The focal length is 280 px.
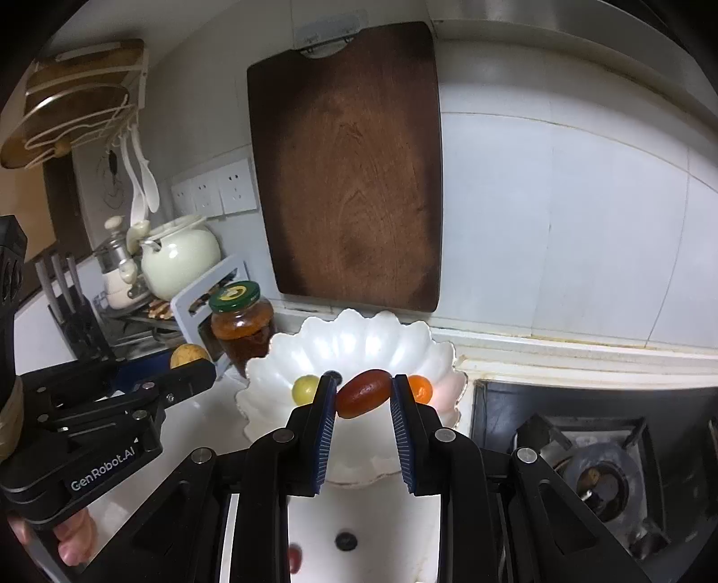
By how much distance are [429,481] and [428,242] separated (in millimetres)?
296

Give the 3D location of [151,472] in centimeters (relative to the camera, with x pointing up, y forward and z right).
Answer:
(-23.7, 25.8, -30.6)

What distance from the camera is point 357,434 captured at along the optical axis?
317 mm

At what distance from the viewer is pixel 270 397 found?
1.149ft

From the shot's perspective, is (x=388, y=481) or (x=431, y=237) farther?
(x=431, y=237)

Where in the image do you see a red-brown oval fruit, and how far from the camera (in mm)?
(363, 393), 118 mm

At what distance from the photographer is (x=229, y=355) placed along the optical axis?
389 mm

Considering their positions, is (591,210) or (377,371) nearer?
(377,371)

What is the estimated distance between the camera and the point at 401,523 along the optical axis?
21.9 cm

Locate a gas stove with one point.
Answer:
(596, 476)

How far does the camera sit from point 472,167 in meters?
0.284

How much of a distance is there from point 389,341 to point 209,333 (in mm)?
289

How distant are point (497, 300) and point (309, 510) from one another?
36.4 centimetres

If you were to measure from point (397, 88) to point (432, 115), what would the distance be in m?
0.052

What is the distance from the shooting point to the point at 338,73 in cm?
24.3

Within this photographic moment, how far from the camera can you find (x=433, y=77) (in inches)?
8.50

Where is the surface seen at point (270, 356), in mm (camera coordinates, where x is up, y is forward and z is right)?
(-70, 380, -133)

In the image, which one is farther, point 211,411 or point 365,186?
point 211,411

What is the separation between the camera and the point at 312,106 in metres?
0.277
